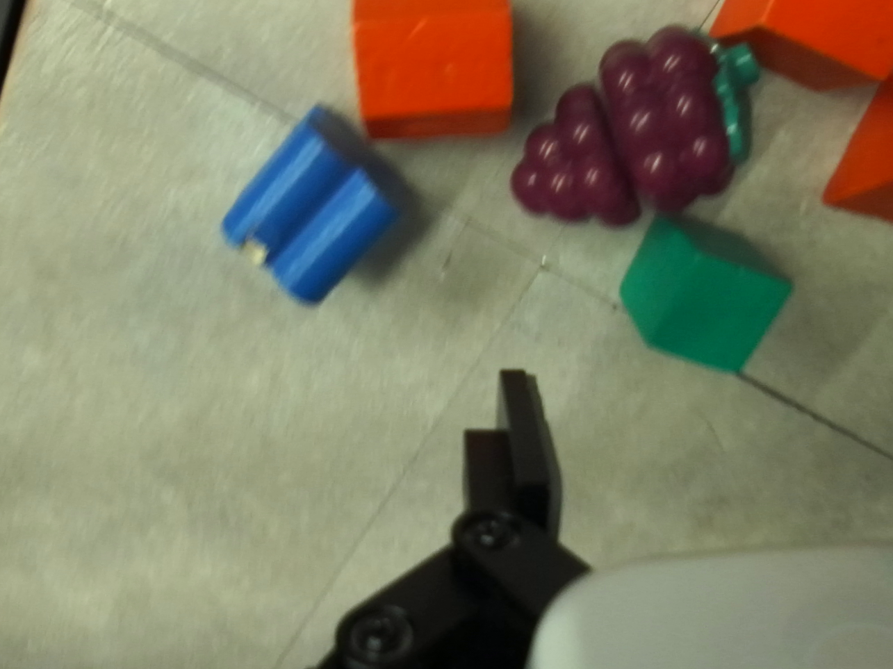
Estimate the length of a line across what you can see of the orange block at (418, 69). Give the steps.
Real size ~ 4.0 cm
Edges: (354, 69), (512, 69)
Size in pixels = 512 - 354 = 158 px
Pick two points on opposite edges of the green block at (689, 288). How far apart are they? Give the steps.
Real size ~ 4.8 cm
Edges: (632, 260), (767, 328)
Size in pixels = sqrt((767 - 632)**2 + (328 - 260)**2) = 151 px
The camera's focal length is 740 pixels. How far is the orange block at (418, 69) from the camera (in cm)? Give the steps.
Distance from the camera = focal length * real size / size in pixels = 740 * 4.0 / 158 = 18.7 cm
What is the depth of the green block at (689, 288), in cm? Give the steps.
Distance from the camera = focal length * real size / size in pixels = 740 * 4.8 / 151 = 23.5 cm
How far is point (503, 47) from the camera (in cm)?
18.5
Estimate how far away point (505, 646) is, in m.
0.109
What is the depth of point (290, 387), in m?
0.274
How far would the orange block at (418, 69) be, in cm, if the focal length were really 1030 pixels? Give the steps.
Distance from the camera = focal length * real size / size in pixels = 1030 * 4.0 / 158 = 26.1 cm
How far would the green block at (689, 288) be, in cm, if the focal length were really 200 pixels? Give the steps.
Distance from the camera = focal length * real size / size in pixels = 200 * 4.8 / 151 = 6.4 cm
